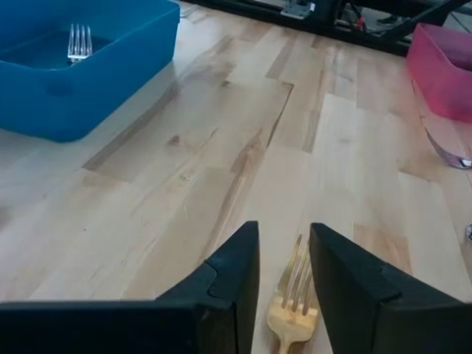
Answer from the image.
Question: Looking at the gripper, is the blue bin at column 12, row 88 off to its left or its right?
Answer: left

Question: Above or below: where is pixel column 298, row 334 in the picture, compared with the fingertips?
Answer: Below

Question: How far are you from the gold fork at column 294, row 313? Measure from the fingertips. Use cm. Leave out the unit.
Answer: 9.0

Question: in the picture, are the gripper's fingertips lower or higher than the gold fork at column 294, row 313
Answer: Higher

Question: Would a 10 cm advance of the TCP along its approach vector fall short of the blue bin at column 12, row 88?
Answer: Yes

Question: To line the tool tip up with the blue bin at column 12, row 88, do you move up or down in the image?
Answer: up

